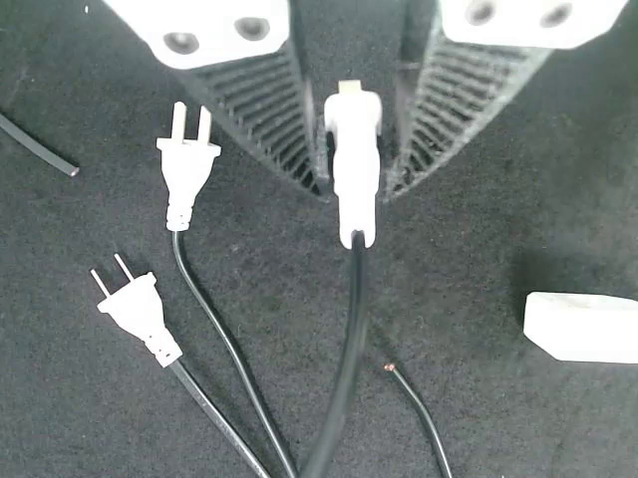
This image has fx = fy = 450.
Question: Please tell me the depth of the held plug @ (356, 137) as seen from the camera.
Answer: 4.8 inches

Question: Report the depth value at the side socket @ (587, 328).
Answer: 6.7 inches

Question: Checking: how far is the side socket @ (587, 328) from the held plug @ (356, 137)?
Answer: 4.6 inches

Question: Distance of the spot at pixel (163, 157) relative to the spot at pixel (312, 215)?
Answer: 2.5 inches

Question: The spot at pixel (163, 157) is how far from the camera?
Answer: 7.1 inches

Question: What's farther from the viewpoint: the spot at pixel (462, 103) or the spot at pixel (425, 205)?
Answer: The spot at pixel (425, 205)

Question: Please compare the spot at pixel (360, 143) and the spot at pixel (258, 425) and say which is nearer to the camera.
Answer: The spot at pixel (360, 143)

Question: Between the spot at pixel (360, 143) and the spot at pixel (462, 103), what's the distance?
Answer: 1.3 inches

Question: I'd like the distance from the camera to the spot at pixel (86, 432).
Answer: 8.3 inches

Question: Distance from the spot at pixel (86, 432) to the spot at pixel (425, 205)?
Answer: 7.3 inches

